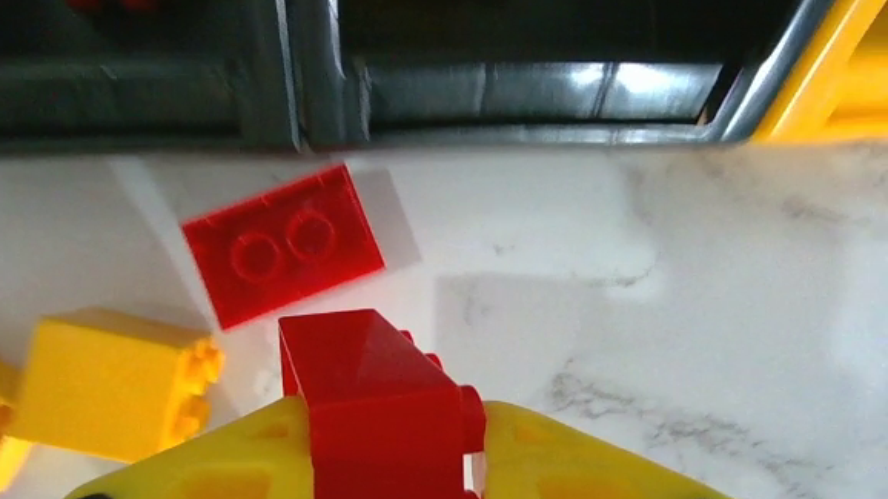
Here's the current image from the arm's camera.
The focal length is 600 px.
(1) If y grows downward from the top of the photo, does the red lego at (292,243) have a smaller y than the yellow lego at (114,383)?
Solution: yes
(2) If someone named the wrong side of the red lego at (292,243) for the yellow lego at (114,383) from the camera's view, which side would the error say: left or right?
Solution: right
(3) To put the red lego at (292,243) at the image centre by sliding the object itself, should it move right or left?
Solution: right
